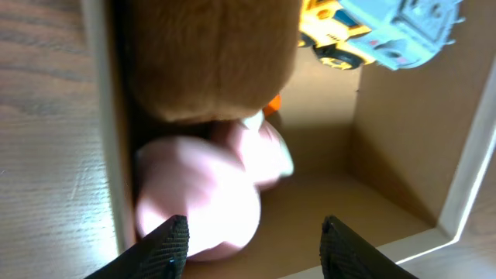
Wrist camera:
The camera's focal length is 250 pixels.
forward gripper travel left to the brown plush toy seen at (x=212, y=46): 22 mm
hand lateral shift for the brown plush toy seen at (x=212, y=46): Left by 12 mm
